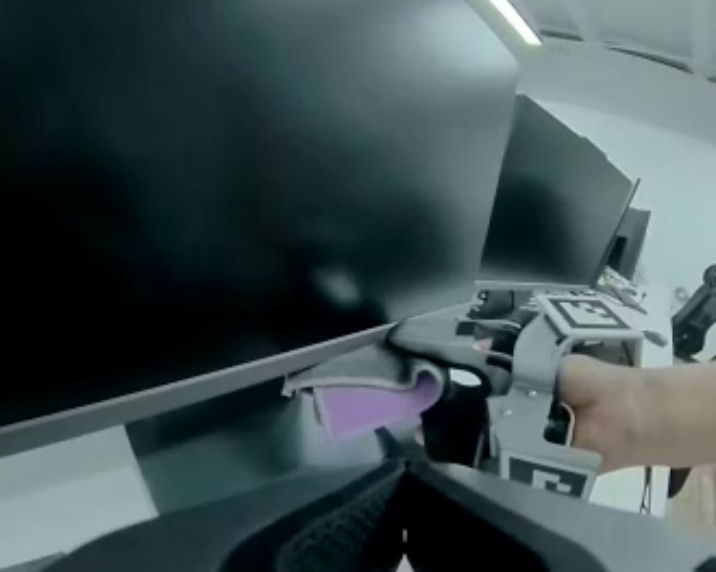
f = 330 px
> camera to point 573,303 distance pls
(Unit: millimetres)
227 millimeters
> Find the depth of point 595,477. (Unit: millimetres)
125 millimeters
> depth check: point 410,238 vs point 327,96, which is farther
point 410,238
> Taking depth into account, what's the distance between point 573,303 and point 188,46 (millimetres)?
297 millimeters
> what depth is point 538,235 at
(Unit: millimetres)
572 millimeters
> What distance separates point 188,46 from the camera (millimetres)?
130 millimeters
